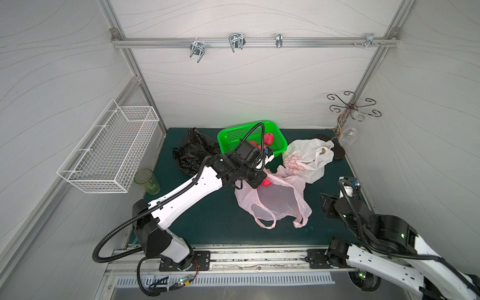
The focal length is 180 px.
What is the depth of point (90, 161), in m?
0.632
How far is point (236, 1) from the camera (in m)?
0.737
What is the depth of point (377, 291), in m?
0.690
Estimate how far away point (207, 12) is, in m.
0.758
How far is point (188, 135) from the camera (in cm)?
98.6
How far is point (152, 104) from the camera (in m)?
1.079
